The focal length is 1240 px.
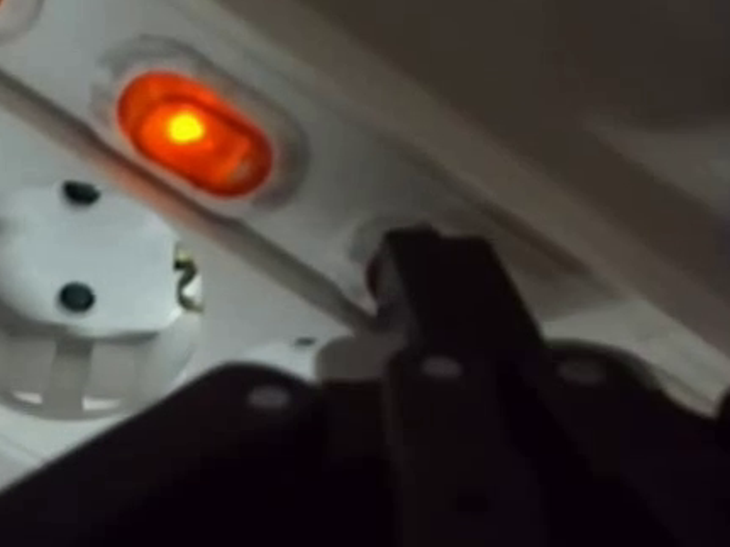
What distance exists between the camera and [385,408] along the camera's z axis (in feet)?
0.415

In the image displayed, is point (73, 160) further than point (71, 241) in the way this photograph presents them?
No

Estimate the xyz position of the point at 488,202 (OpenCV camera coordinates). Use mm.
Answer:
(16, -10, 171)

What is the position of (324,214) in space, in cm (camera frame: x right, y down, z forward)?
(-0.6, -0.8, 17.0)

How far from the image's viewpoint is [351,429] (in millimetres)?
129

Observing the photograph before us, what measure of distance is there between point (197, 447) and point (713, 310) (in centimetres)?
11.7

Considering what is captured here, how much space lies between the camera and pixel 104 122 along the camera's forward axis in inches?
6.32

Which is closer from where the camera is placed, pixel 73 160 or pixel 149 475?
pixel 149 475

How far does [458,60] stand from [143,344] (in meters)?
0.068

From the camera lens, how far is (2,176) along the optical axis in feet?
0.527

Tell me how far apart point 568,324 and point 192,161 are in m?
0.059

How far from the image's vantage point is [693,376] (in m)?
0.187

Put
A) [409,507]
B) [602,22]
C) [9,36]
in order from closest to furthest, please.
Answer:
1. [409,507]
2. [9,36]
3. [602,22]

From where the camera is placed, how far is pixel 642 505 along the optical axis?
0.345 ft

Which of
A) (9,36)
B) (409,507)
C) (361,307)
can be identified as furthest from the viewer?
(361,307)

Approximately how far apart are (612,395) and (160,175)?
0.068 meters

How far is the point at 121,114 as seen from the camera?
0.525ft

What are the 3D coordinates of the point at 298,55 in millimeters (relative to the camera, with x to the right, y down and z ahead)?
(-9, -28, 160)

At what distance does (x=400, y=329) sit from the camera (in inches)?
5.89

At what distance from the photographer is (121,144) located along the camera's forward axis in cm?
16.2

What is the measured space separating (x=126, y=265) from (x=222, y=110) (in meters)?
0.037

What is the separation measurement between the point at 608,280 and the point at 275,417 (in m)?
0.075

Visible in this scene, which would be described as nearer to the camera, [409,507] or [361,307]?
[409,507]
